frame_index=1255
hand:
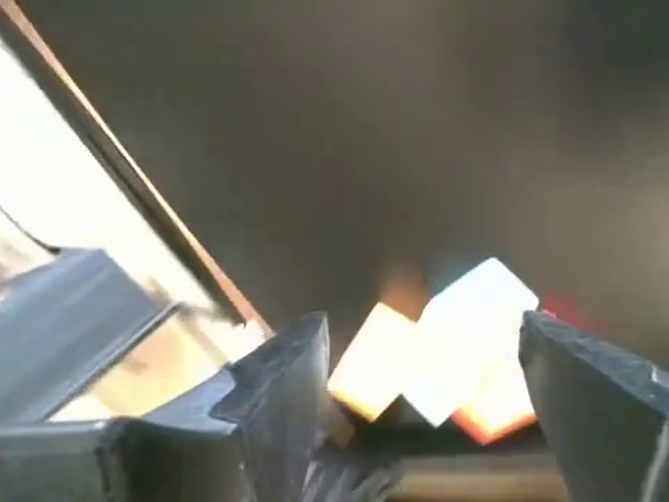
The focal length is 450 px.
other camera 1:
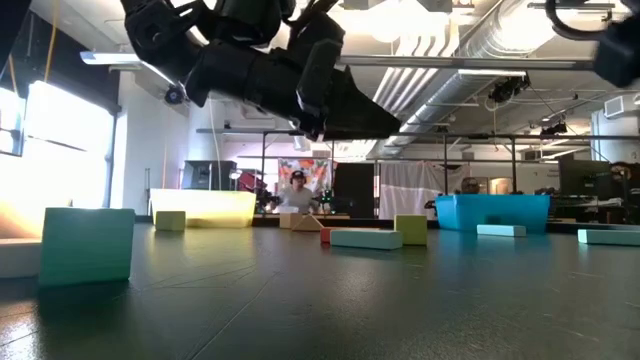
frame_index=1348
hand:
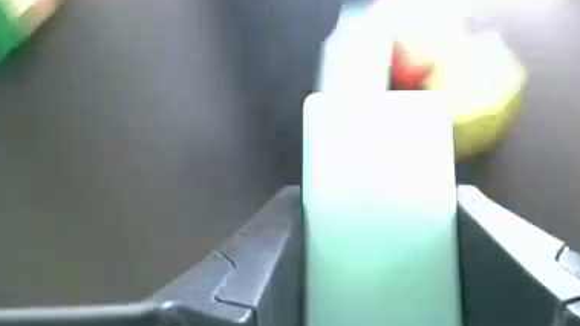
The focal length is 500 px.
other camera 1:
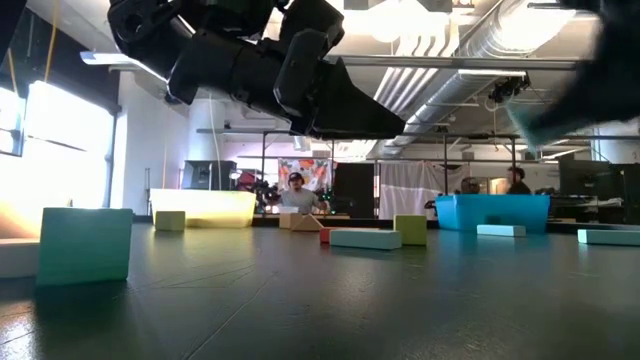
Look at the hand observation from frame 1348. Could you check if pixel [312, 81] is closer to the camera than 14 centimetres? No
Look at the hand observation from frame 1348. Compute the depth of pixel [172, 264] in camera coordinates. Roughly 22 centimetres
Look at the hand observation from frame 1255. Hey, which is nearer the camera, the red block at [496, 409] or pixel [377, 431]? The red block at [496, 409]
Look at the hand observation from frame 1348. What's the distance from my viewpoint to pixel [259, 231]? Roughly 8 centimetres
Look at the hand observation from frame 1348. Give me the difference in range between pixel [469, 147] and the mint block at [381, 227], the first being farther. Roughly 14 centimetres
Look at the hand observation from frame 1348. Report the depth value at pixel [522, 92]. Roughly 25 centimetres
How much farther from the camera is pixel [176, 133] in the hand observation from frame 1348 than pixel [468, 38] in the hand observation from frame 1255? 11 centimetres
